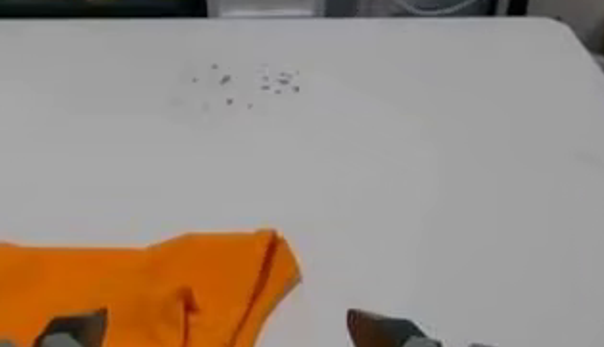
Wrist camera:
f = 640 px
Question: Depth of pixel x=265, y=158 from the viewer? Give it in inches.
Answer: 19.6

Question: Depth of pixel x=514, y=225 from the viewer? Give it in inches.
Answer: 17.4

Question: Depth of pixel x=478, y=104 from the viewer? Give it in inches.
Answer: 22.4

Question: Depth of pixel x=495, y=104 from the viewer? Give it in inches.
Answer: 22.4

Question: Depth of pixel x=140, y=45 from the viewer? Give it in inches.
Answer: 26.3

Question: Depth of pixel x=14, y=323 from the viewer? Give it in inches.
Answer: 13.6

